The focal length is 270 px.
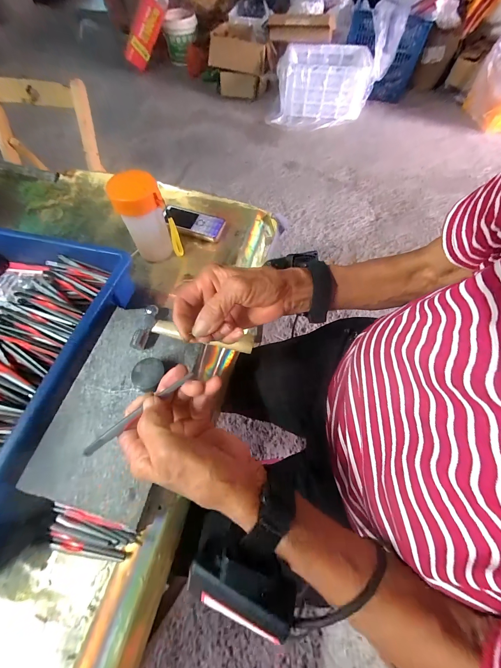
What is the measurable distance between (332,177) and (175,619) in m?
1.915

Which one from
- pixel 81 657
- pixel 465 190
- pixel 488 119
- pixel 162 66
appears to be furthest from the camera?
pixel 162 66

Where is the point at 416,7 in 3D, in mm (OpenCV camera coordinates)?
(991, -1944, 1618)

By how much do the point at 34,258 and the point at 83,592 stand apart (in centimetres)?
46.8

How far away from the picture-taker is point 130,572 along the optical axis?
28.8cm

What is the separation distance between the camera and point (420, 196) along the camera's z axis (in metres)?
1.418

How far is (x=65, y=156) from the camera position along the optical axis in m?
1.336

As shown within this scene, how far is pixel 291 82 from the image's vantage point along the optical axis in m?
1.676

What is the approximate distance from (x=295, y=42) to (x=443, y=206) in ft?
4.591

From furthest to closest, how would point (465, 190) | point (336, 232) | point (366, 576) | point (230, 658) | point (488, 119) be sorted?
point (488, 119) → point (465, 190) → point (336, 232) → point (230, 658) → point (366, 576)

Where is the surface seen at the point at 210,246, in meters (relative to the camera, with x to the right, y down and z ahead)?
(-0.076, -0.166, 0.515)

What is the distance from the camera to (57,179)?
581 millimetres

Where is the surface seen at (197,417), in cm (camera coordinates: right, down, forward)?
(-4.6, 7.2, 23.5)

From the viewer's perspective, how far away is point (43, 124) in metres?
1.190

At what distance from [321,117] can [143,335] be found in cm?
211.6

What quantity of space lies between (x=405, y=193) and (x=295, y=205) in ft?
1.979

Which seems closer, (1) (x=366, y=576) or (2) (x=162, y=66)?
(1) (x=366, y=576)

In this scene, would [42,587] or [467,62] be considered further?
[467,62]

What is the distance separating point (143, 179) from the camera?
0.396 meters

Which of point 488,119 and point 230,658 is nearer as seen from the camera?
point 230,658

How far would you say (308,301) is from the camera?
0.284 m

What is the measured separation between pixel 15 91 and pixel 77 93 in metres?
0.227

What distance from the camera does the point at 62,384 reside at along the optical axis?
1.079ft
